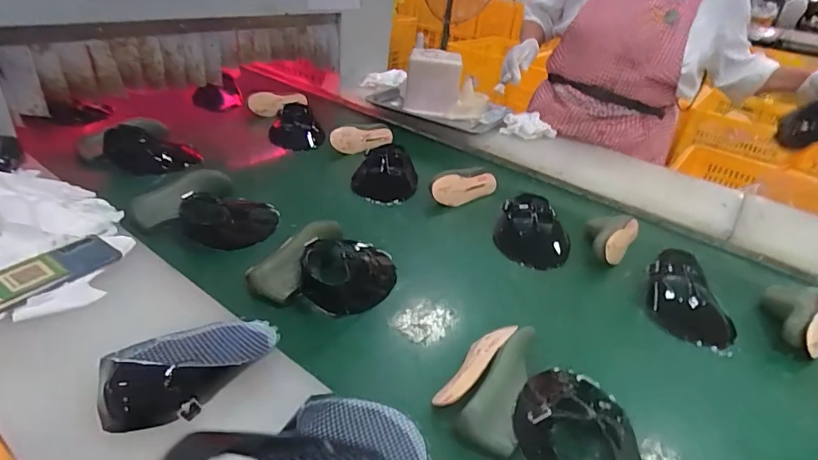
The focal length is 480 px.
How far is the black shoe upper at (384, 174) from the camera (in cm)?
111.2
